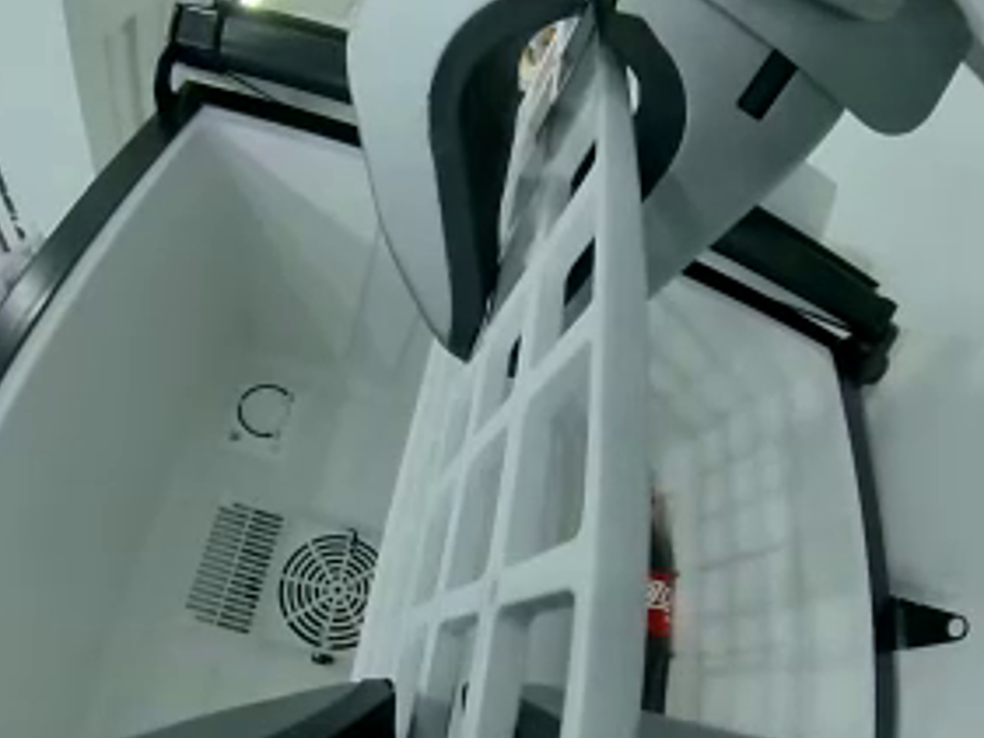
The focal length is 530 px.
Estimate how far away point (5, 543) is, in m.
0.175
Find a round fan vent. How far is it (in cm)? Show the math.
Location: (313, 585)
Edge pixels: (329, 533), (329, 648)
Size in the image = 648 - 533 = 115 px
Real size: about 8.2 cm
Distance from the camera = focal length * real size / size in the image = 530 * 8.2 / 115 = 37.8 cm
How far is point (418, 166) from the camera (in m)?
0.113
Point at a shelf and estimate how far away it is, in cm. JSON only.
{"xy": [530, 564], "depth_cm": 7.7}
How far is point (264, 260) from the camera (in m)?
0.331
